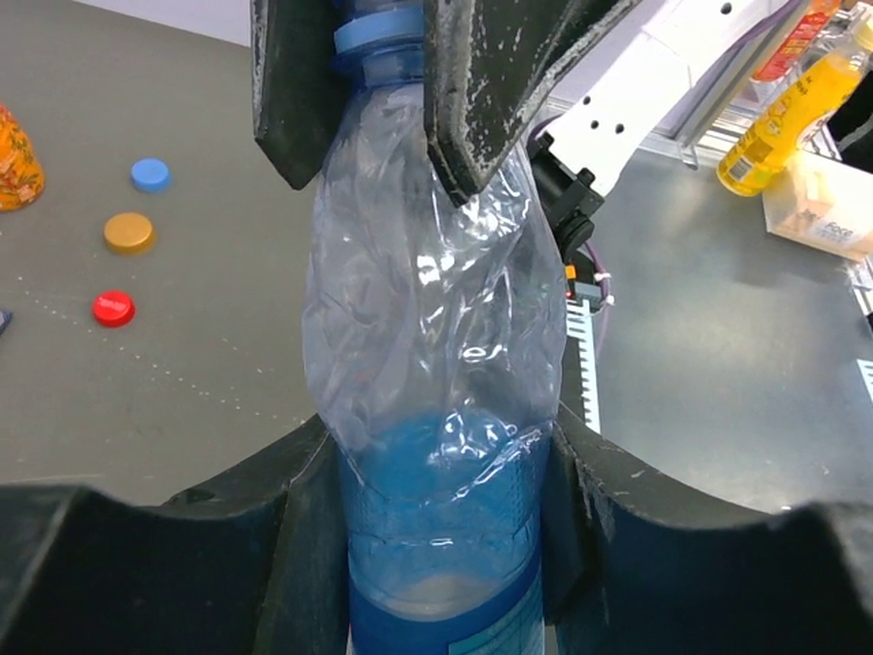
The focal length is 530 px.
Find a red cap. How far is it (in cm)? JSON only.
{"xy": [113, 307], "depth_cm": 42.9}
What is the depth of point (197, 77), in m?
0.60
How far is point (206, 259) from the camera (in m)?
0.48
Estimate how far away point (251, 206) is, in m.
0.53
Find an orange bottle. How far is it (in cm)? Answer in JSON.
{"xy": [22, 178], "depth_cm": 44.8}
